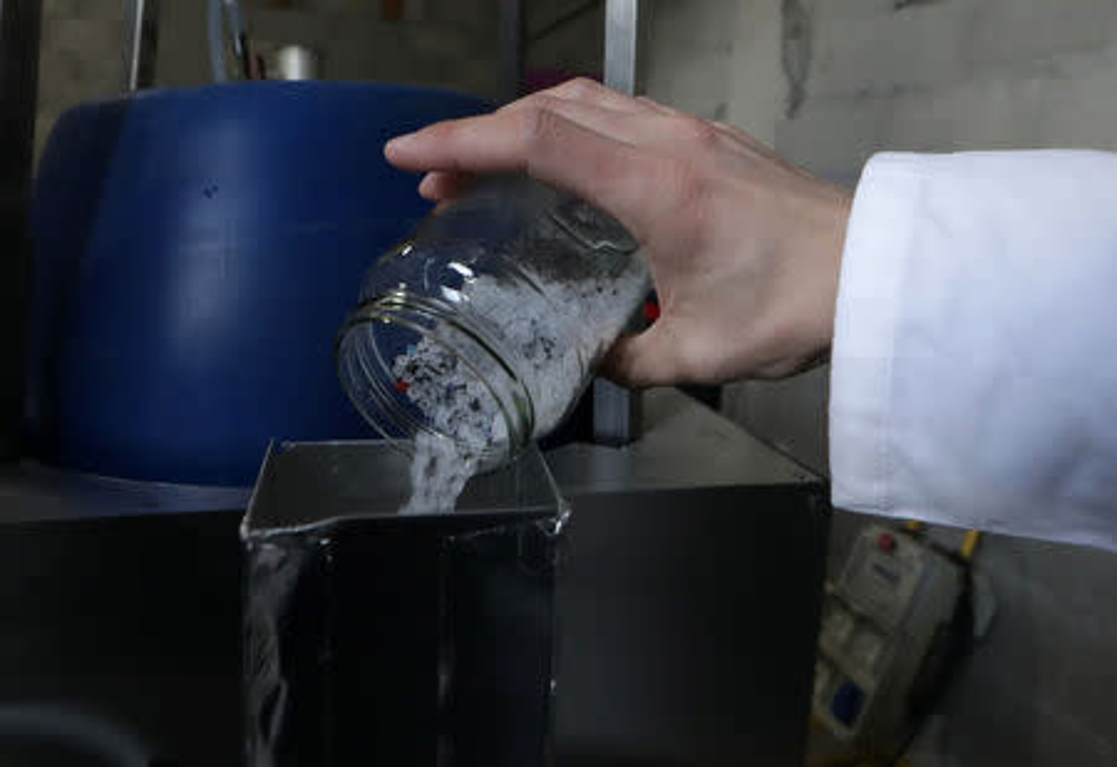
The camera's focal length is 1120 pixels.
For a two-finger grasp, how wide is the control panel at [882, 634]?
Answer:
Roughly 5.0 inches.
